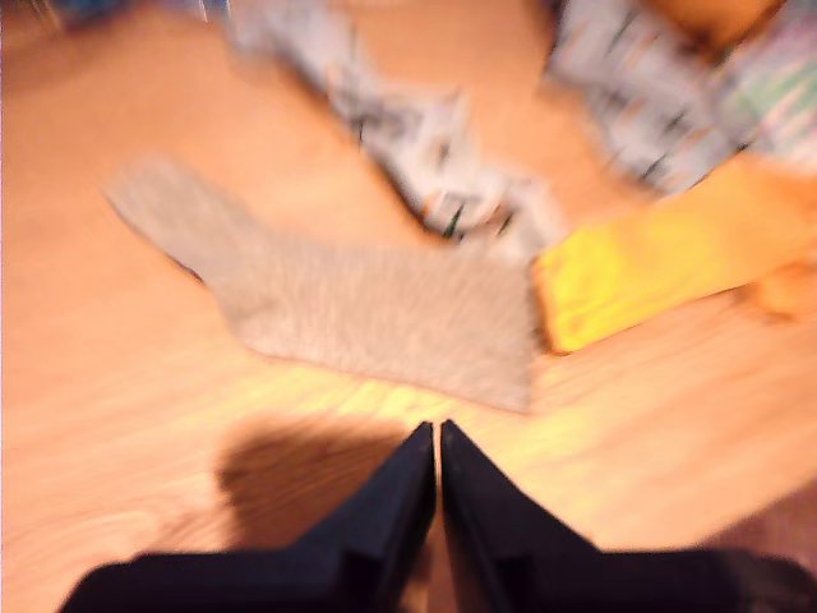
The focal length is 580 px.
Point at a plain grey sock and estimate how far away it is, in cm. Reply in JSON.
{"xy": [372, 308], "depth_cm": 27.5}
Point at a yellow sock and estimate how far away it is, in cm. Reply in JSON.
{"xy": [651, 262], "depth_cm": 28.3}
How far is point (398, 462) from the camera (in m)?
0.109
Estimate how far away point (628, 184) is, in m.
0.334
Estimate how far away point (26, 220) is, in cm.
29.2
